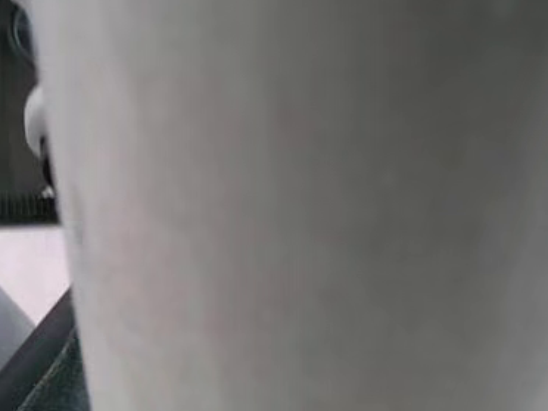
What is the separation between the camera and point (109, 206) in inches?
2.13

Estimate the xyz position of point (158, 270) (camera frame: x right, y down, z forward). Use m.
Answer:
(-0.011, 0.006, 0.054)

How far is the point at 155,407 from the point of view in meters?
0.060

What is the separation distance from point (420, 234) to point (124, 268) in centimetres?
2.7

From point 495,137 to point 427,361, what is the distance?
21 millimetres

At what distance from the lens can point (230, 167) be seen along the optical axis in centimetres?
4.9

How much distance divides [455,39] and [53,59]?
0.034m

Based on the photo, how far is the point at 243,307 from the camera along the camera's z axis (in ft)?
0.176

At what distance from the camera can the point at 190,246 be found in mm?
53

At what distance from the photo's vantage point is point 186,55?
4.6 cm

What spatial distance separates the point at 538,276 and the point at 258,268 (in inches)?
0.92

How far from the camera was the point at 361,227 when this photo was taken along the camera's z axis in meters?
0.050

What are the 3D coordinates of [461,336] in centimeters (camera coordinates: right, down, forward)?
(1.6, 1.1, 5.3)

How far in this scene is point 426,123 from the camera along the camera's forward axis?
46 mm

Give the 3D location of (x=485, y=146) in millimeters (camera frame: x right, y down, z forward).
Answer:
(16, -4, 47)

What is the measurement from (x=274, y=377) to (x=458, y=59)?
0.032m

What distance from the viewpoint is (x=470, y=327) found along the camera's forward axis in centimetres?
5.3
